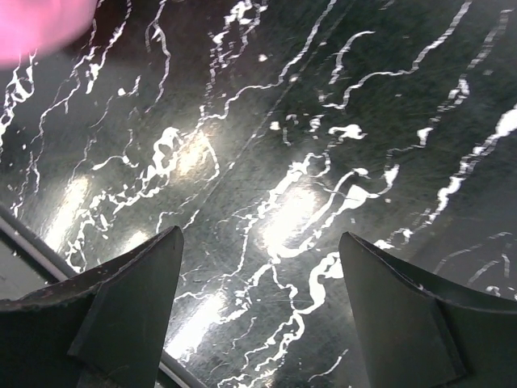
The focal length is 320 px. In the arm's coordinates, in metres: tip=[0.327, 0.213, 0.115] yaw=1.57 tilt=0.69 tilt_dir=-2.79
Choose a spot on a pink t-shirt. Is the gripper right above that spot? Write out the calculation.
Pink t-shirt: at (45, 34)
Spot straight below the gripper: (296, 192)
Error right in the image: about -0.212 m
Error up in the image: about 0.128 m
Image right, in the arm's axes = (cos(yaw), sin(yaw)) = (cos(1.57), sin(1.57)) = (0.001, 1.000)
Image up, in the arm's axes = (-sin(yaw), cos(yaw)) = (-1.000, 0.001)
Move = error right * image right + error up * image up = -0.212 * (0.001, 1.000) + 0.128 * (-1.000, 0.001) = (-0.128, -0.212) m
Goal = tip + move = (0.327, 0.213) + (-0.128, -0.212) = (0.199, 0.001) m
Length of the move = sqrt((-0.128)^2 + (-0.212)^2) = 0.248 m
Lined up (within 0.02 m)? 0.248 >= 0.02, so no
